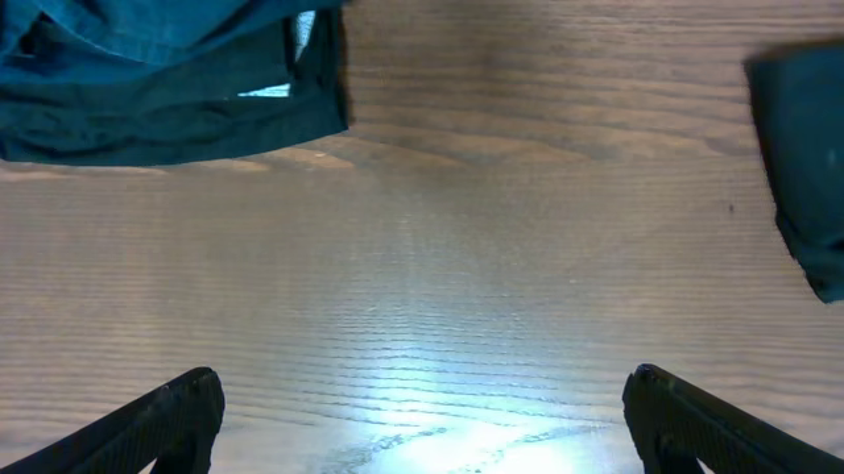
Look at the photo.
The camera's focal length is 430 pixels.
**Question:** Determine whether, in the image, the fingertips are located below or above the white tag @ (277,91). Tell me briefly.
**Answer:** The fingertips appear below the white tag @ (277,91) in the image.

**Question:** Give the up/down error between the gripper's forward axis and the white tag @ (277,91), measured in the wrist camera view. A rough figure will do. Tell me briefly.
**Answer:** Approximately 4 cm up.

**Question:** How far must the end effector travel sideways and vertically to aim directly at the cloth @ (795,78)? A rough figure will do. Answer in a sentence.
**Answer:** Move the gripper 24 cm right and 4 cm up.

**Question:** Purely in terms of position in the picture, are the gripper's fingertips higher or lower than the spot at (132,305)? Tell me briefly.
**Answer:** In the picture, the gripper's fingertips appear lower than the spot at (132,305).

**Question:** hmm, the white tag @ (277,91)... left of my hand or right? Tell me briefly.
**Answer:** Left, I think.

